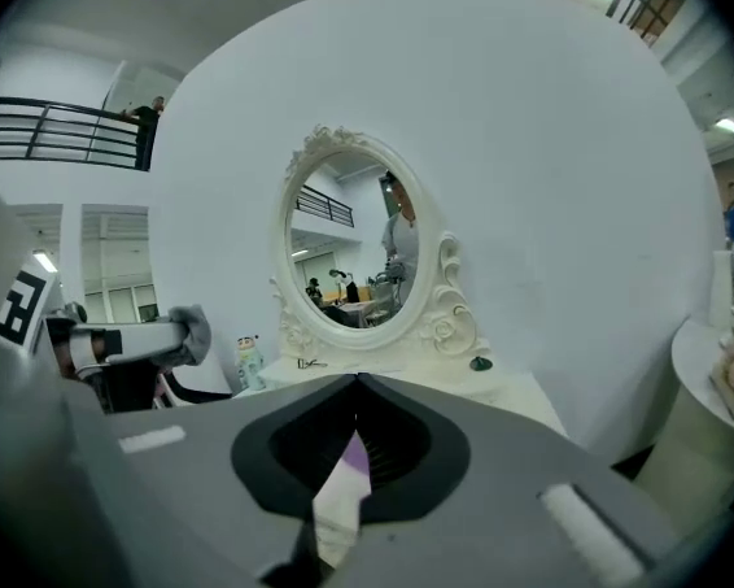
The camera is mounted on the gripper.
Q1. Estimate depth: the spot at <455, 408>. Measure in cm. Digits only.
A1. 7.2

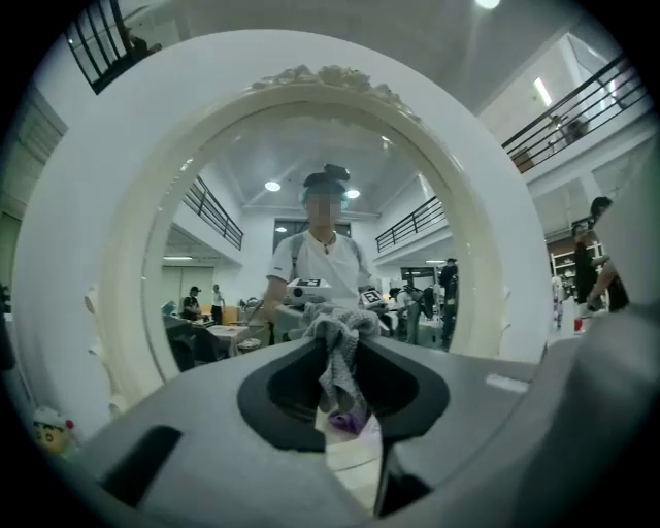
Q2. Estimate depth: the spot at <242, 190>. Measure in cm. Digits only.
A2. 452.4

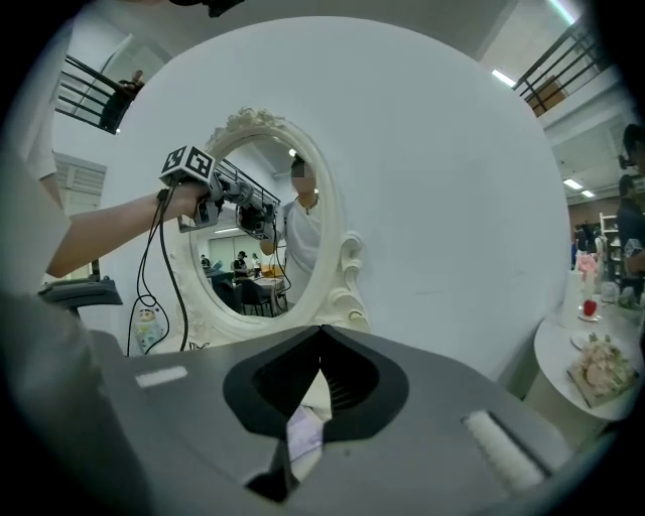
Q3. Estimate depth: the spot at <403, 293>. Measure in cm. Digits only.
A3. 34.4

